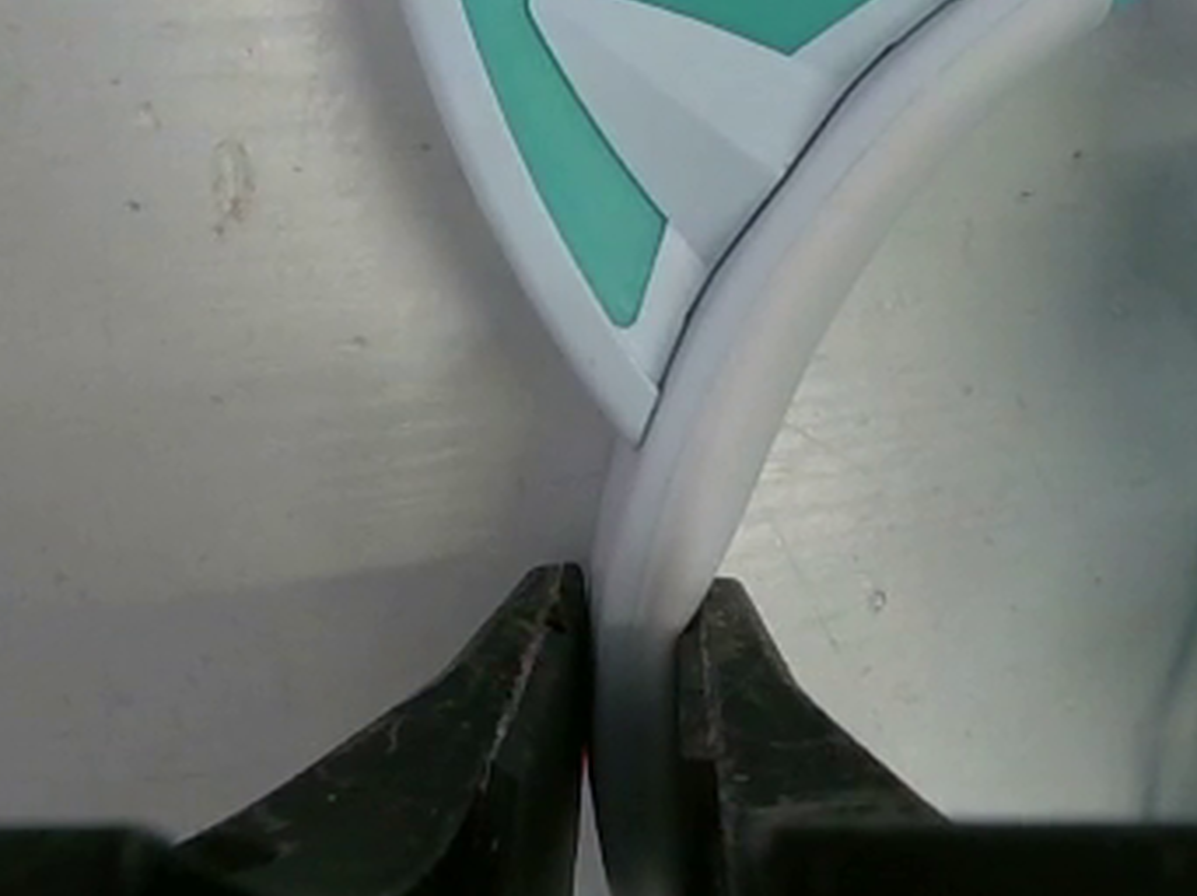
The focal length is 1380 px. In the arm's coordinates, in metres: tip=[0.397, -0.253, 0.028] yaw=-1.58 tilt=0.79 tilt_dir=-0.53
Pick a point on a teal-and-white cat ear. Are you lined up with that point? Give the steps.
Teal-and-white cat ear: at (638, 33)
Where the gripper would land if it went straight down: (616, 589)
Offset right in the image ≈ -0.008 m
Offset up in the image ≈ 0.059 m
Image right, in the arm's axes = (cos(yaw), sin(yaw)) = (cos(-1.58), sin(-1.58)) = (-0.009, -1.000)
Image up, in the arm's axes = (-sin(yaw), cos(yaw)) = (1.000, -0.009)
Move = offset right · image right + offset up · image up = -0.008 · (-0.009, -1.000) + 0.059 · (1.000, -0.009) = (0.059, 0.007) m
New position = tip + move = (0.397, -0.253) + (0.059, 0.007) = (0.456, -0.246) m
Length of the move = √(0.059² + 0.007²) = 0.059 m
Lined up (within 0.02 m)? 0.059 ≥ 0.02, so no
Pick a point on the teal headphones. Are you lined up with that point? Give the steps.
Teal headphones: at (701, 78)
Where the gripper would land if it went straight down: (616, 589)
Offset right in the image ≈ -0.003 m
Offset up in the image ≈ 0.055 m
Image right, in the arm's axes = (cos(yaw), sin(yaw)) = (cos(-1.58), sin(-1.58)) = (-0.009, -1.000)
Image up, in the arm's axes = (-sin(yaw), cos(yaw)) = (1.000, -0.009)
Move = offset right · image right + offset up · image up = -0.003 · (-0.009, -1.000) + 0.055 · (1.000, -0.009) = (0.055, 0.003) m
New position = tip + move = (0.397, -0.253) + (0.055, 0.003) = (0.452, -0.250) m
Length of the move = √(0.055² + 0.003²) = 0.055 m
Lined up (within 0.02 m)? 0.055 ≥ 0.02, so no
